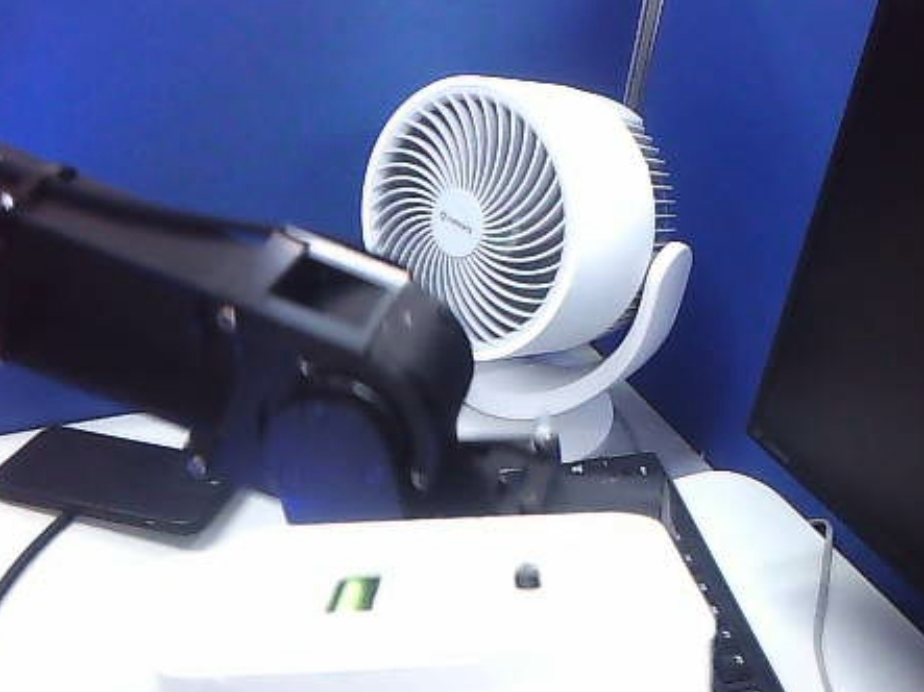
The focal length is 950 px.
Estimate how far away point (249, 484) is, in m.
0.266
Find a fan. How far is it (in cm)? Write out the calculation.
Pixel: (520, 192)
Edge pixels: (451, 78), (608, 393)
Span in pixels = √((608 − 451)² + (393 − 78)²) = 352 px
Physical span ≈ 25.0 cm
Depth = focal length × physical span / span in pixels = 950 × 25.0 / 352 = 67.5 cm
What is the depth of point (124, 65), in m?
0.646
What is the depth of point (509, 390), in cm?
76.4
